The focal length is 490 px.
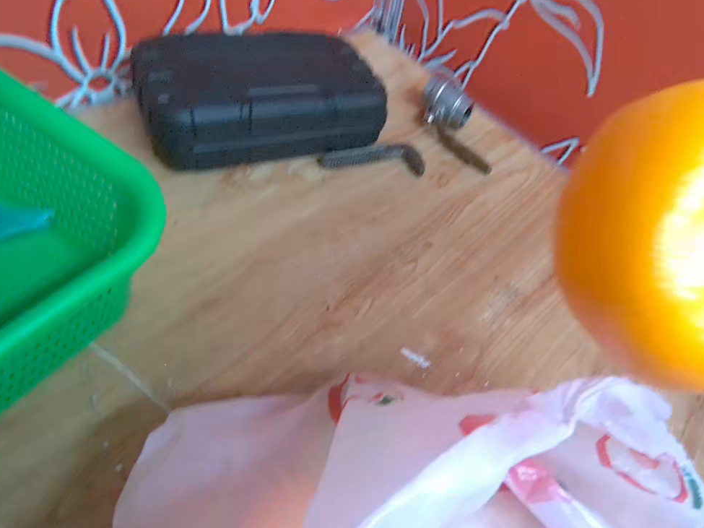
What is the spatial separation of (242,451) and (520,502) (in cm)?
21.6

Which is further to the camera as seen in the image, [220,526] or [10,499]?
[10,499]

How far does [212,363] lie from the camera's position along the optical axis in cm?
38.7

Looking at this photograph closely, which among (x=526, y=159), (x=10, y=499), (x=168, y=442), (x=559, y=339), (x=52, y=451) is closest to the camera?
(x=168, y=442)

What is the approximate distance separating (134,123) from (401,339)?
350 mm

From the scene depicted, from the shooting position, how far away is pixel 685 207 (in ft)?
0.328

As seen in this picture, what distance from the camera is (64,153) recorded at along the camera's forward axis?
38.2 cm

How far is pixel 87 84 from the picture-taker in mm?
570

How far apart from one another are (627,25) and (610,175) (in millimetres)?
621

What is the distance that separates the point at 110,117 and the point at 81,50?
71 mm

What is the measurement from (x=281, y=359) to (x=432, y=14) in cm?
61.9

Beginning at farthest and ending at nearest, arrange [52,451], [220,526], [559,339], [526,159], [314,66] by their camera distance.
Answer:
[526,159] → [314,66] → [559,339] → [52,451] → [220,526]

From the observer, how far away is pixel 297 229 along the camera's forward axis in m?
0.491

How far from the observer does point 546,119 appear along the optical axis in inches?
28.40

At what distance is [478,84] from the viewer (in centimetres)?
78.0

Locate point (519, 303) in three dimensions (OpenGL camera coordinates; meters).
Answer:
(0.173, -0.038, -0.480)

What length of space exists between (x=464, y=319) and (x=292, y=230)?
187 mm

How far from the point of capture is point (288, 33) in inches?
23.06

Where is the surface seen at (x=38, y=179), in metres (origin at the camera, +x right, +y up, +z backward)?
(-0.239, 0.059, -0.412)

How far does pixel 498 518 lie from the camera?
0.333 metres

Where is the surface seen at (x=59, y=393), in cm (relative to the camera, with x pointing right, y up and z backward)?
(-19.9, -8.5, -35.5)

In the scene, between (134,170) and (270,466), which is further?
(134,170)

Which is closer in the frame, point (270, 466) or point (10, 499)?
point (270, 466)
